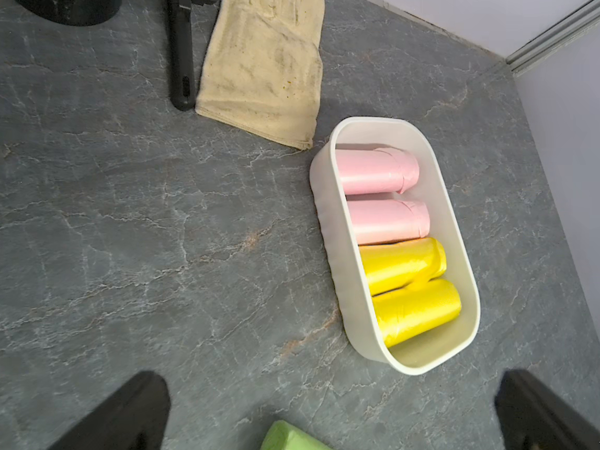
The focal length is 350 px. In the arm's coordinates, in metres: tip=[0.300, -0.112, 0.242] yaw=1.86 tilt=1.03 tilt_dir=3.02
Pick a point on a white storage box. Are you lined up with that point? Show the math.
White storage box: pixel (327, 233)
Spot straight below the gripper: (157, 375)
Offset right in the picture ≈ 0.139 m
Offset up in the picture ≈ 0.123 m
Picture right, in the arm's axes = (cos(yaw), sin(yaw)) = (cos(1.86), sin(1.86)) = (-0.285, 0.958)
Picture up, in the arm's axes = (-sin(yaw), cos(yaw)) = (-0.958, -0.285)
Move = offset right × picture right + offset up × picture up = 0.139 × (-0.285, 0.958) + 0.123 × (-0.958, -0.285) = (-0.157, 0.098) m
Goal = tip + move = (0.300, -0.112) + (-0.157, 0.098) = (0.143, -0.014) m
Distance to move = √((-0.157)² + 0.098²) = 0.185 m
Lined up (within 0.02 m)? 0.185 ≥ 0.02, so no
